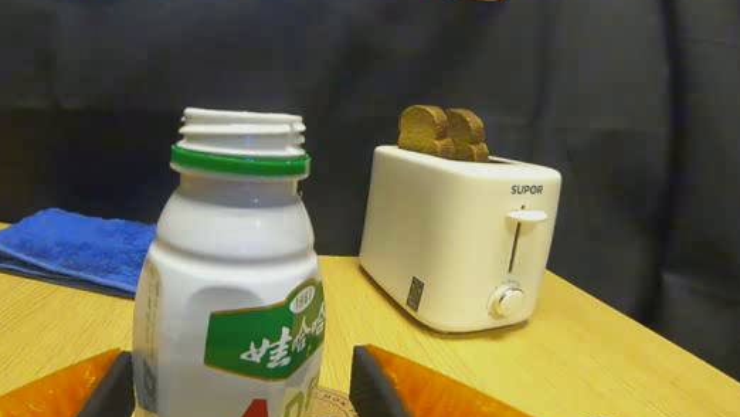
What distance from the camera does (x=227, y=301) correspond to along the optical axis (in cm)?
9.7

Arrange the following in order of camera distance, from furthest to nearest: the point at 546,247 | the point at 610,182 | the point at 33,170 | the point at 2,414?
the point at 610,182 → the point at 33,170 → the point at 546,247 → the point at 2,414

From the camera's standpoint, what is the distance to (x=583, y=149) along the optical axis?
61.7 centimetres

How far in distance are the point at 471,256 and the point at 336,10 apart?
1.138 ft

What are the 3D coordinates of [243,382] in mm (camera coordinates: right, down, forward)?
(-29, 50, 103)

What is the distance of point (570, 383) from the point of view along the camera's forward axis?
0.30 m

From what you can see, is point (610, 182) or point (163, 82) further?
point (610, 182)

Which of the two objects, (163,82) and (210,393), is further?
(163,82)

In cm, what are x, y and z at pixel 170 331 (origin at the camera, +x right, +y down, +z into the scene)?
(-4.5, 3.4, 9.6)

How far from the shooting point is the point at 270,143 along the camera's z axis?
4.04 inches

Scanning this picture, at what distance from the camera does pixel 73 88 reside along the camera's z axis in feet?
1.38

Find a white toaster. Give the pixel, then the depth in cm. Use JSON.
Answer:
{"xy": [458, 236], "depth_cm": 34.9}

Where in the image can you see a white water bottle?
[227, 335]

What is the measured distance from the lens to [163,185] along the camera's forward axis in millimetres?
491

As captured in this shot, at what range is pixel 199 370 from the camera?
99 mm

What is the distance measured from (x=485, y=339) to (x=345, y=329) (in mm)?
124

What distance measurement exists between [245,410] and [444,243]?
26.8cm

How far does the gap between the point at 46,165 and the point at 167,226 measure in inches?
19.18

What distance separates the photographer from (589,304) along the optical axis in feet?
1.52
